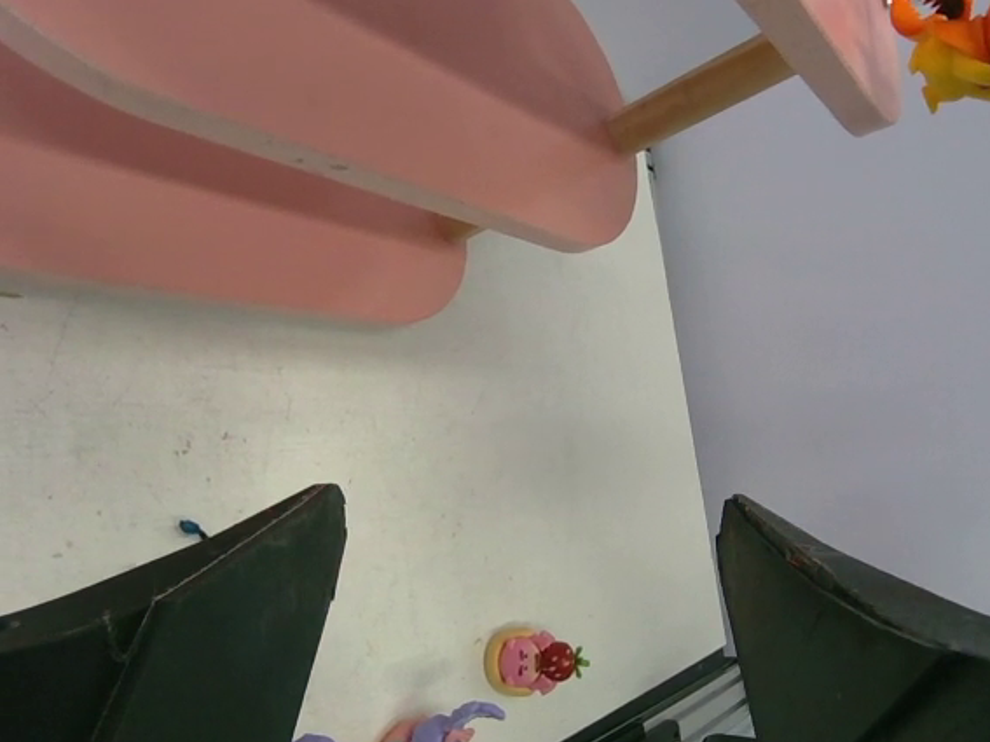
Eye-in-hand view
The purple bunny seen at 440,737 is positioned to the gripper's left.
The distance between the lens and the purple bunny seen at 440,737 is 17 inches.
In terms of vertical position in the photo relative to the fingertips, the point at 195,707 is further down.
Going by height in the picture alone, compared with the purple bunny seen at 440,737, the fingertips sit higher.
